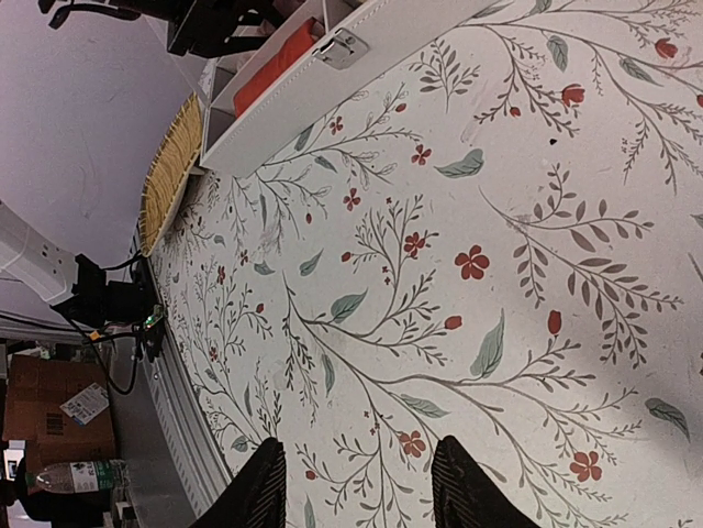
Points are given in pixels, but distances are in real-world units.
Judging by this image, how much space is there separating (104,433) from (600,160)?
927 millimetres

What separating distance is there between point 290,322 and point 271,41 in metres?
0.22

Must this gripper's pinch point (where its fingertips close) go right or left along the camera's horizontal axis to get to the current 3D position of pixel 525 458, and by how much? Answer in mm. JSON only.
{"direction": "right", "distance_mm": 73}

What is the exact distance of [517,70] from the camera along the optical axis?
0.525 feet

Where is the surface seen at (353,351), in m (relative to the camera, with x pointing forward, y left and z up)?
(0.214, 0.000, -0.052)

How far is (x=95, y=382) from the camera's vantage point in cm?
73.9

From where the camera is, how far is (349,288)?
0.22 metres

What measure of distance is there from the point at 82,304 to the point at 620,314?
55.0 centimetres

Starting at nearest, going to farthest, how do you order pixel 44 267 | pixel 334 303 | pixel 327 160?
pixel 334 303 → pixel 327 160 → pixel 44 267

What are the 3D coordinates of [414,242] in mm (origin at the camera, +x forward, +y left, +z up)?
(194, -32, 10)

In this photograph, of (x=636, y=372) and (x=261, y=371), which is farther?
(x=261, y=371)

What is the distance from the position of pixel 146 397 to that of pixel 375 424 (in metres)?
0.46

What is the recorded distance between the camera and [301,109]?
10.04 inches

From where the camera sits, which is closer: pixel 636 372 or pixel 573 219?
pixel 636 372

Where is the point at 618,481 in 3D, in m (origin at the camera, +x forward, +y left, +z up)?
(0.104, -0.105, -0.086)

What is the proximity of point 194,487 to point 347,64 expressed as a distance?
442mm

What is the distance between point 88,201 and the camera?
589 millimetres

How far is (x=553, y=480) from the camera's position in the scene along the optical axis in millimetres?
123

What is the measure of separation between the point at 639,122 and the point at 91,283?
1.900 ft

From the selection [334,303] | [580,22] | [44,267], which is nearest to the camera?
[580,22]

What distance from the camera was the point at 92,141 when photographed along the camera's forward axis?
1.759ft

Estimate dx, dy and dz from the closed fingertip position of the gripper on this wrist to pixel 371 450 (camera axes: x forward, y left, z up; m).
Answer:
(0.100, -0.009, -0.054)

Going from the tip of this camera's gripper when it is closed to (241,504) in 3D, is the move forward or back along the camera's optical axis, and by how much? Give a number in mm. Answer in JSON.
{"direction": "back", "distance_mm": 33}

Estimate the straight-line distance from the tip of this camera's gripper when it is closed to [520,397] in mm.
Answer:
86

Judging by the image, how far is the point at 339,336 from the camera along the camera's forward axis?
0.732 feet

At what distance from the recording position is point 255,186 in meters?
0.32

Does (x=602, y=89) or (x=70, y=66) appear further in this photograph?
(x=70, y=66)
